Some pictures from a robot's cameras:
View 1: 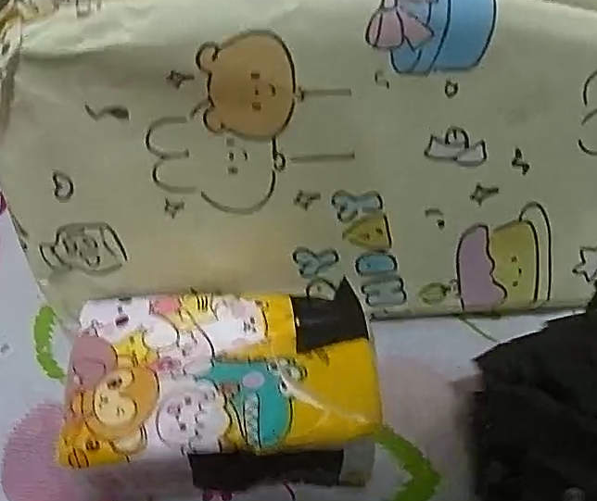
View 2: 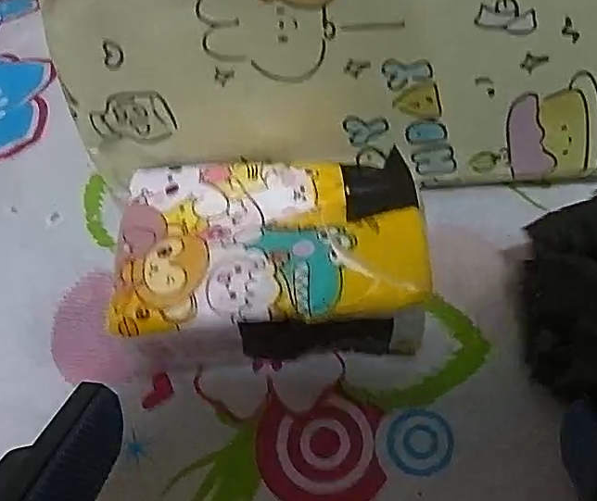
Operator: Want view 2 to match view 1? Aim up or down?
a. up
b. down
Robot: a
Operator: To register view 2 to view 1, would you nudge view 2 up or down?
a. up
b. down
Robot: b
